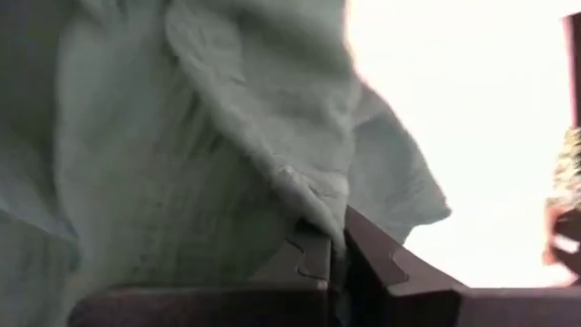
(1) How far away does the spot at (477, 53) sit from the point where this was shot?
(A) 0.57 meters
(B) 0.31 meters
(C) 0.17 meters
(D) 0.10 meters
Solution: (B)
(2) Camera distance of the spot at (460, 36)?
(A) 0.53 meters
(B) 0.17 meters
(C) 0.93 meters
(D) 0.30 meters
Solution: (D)
(3) Say whether the spot at (439, 42) sits closer to the lens than the spot at (369, 34) does.
(A) Yes
(B) No
Solution: (B)
